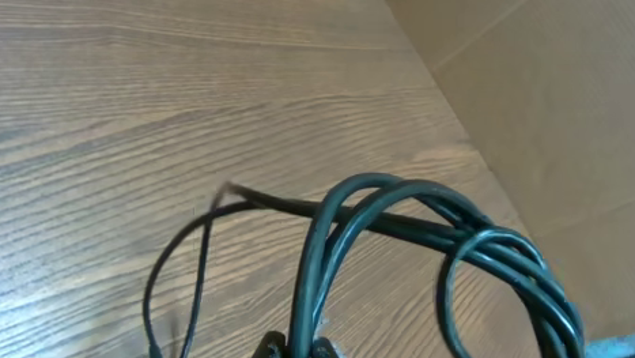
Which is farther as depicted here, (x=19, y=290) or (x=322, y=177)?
(x=322, y=177)

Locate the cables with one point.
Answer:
(482, 248)

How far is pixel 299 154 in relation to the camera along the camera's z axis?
1.703 feet

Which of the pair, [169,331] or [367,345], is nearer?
[169,331]

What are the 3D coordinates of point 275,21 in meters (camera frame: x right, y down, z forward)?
(-0.059, -0.219, 0.622)

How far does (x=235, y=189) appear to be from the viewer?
0.431 metres

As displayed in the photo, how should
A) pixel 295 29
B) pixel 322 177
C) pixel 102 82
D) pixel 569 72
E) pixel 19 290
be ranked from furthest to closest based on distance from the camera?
pixel 569 72, pixel 295 29, pixel 322 177, pixel 102 82, pixel 19 290

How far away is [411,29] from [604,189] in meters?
0.466

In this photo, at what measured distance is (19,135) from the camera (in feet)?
1.052

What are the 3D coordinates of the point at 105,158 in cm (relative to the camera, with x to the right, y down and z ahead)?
(-17.4, -1.7, 35.7)

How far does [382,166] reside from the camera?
0.623 meters

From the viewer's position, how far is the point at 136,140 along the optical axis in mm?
385

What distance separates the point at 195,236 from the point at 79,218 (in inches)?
3.66

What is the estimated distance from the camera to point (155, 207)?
366 mm

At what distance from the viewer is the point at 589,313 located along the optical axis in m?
0.801

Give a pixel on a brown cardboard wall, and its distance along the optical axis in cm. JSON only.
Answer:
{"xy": [575, 104], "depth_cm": 75.7}

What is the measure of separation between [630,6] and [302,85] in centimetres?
52.3

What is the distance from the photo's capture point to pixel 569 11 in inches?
29.16

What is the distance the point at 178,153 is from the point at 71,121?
92 mm
